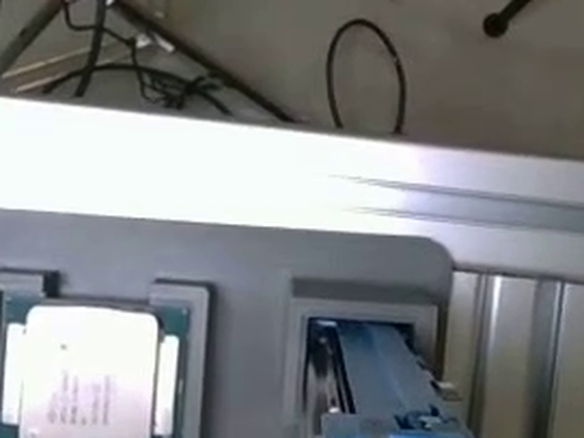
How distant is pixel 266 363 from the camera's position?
0.840ft

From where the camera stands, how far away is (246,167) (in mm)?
260

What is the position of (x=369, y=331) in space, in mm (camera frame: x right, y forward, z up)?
(19, 213, -28)

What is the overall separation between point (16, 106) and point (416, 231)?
128 mm

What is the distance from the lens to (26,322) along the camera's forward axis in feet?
0.808

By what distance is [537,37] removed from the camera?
109.2 centimetres

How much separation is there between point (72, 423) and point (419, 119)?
0.899 metres

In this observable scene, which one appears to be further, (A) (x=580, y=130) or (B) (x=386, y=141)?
(A) (x=580, y=130)

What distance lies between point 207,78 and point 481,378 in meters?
0.802

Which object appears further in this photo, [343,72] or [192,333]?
[343,72]

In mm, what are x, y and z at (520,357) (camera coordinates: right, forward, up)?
(71, 262, -42)

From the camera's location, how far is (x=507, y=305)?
261 mm

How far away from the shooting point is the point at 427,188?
26.0 centimetres

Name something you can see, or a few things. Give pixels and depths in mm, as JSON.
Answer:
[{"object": "grey parts tray", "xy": [352, 242], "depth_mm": 255}, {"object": "square silver CPU chip", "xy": [87, 380], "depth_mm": 244}]

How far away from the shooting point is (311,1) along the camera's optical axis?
3.565 feet

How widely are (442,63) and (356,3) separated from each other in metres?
0.137

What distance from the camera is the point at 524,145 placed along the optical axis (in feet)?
3.594

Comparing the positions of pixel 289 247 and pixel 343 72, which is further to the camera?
pixel 343 72
